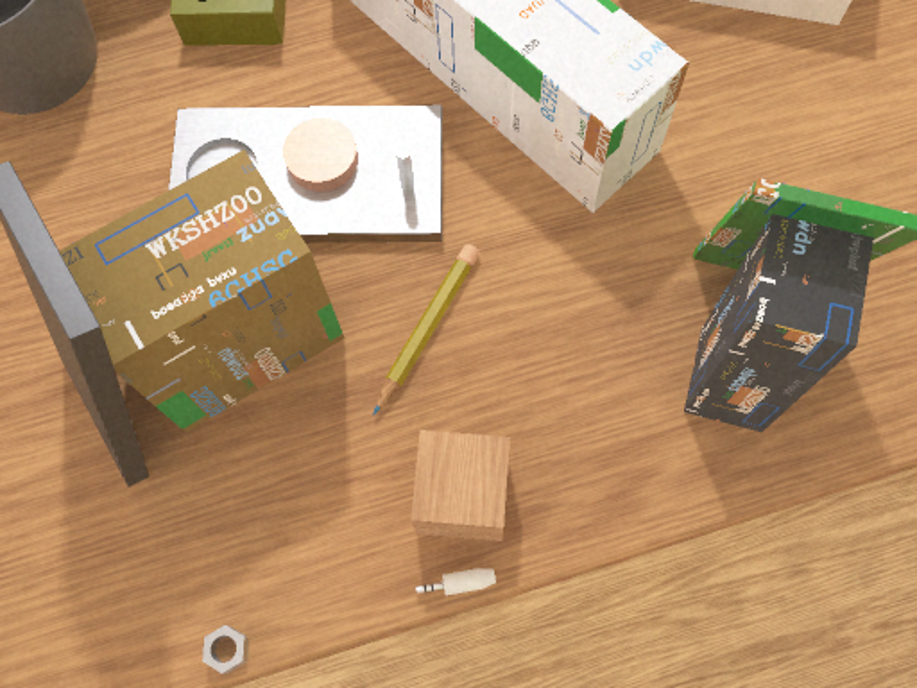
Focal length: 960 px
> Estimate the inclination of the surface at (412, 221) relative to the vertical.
90 degrees
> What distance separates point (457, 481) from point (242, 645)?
0.131 m
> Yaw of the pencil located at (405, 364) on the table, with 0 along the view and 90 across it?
32 degrees
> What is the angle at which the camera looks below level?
70 degrees
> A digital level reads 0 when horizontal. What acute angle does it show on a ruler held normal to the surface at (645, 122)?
0 degrees
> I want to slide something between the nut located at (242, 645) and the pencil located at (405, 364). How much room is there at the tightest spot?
0.126 m
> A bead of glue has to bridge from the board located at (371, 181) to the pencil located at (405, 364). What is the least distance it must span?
0.014 m
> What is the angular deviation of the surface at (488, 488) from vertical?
90 degrees
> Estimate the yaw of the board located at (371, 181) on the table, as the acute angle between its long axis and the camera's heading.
86 degrees
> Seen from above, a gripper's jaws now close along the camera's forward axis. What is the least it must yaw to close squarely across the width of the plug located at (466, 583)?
10 degrees
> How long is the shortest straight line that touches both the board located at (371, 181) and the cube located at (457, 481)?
0.120 m
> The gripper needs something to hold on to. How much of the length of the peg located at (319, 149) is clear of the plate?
0.011 m
